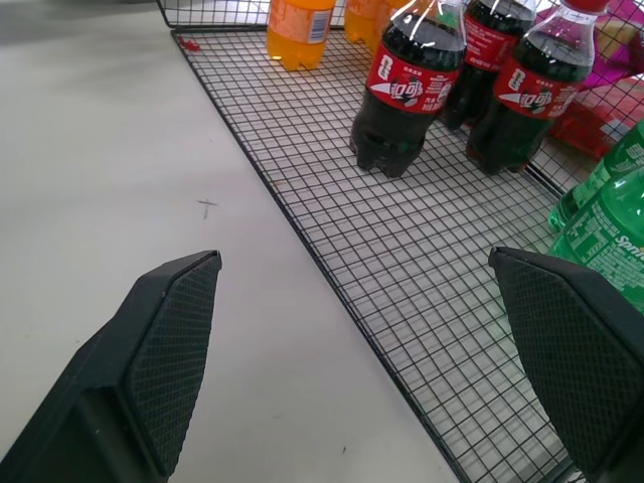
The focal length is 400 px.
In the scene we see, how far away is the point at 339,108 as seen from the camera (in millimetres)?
395

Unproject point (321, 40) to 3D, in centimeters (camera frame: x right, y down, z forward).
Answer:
(0.4, -20.3, 40.5)

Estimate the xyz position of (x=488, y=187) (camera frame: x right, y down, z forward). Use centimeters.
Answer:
(15.6, -4.7, 36.3)

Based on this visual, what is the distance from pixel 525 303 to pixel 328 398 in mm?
148

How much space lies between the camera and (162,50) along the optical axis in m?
0.390

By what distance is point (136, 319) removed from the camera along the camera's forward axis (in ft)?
0.215

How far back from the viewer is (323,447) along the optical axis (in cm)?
19.3

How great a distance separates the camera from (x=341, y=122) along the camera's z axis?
380 millimetres

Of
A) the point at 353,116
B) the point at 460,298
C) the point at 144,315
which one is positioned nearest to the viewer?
the point at 144,315

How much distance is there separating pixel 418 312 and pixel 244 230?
127 millimetres

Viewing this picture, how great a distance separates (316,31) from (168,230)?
0.258 meters

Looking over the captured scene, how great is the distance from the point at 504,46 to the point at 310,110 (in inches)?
6.93

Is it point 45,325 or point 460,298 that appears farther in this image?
point 460,298

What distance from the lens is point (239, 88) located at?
1.244ft

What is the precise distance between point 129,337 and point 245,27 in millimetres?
472

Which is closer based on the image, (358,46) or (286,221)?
(286,221)

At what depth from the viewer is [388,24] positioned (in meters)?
0.273

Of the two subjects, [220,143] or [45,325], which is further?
[220,143]

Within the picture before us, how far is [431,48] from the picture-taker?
0.855 ft

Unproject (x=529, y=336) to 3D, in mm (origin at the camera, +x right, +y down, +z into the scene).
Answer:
(45, 21, 84)

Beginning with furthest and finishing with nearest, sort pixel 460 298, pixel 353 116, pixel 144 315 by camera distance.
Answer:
pixel 353 116
pixel 460 298
pixel 144 315

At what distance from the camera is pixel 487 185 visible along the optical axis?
36.5cm

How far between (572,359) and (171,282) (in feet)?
0.244
